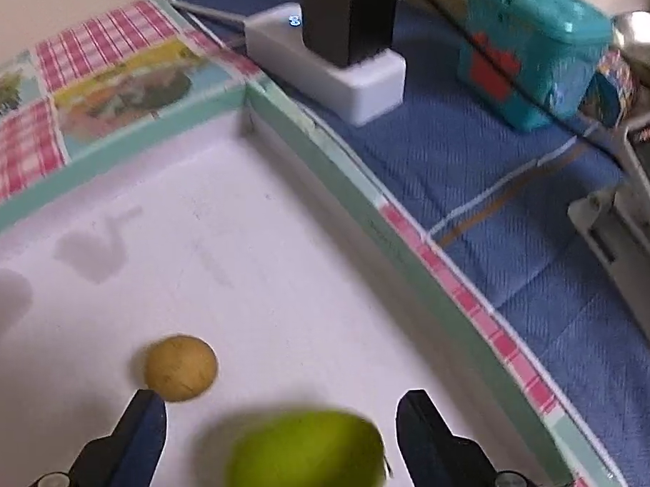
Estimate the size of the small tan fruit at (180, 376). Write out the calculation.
Real size ~ 2.4 cm
Edges: (180, 335), (180, 402)
Size in pixels = 402 - 335 = 67 px
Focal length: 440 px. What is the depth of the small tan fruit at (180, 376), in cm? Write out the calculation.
Distance = focal length * real size / size in pixels = 440 * 2.4 / 67 = 15.8 cm
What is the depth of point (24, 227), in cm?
20.2
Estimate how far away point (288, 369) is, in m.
0.168
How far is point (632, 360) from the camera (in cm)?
15.4
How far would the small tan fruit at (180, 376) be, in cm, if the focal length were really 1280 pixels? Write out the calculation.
Distance = focal length * real size / size in pixels = 1280 * 2.4 / 67 = 45.9 cm
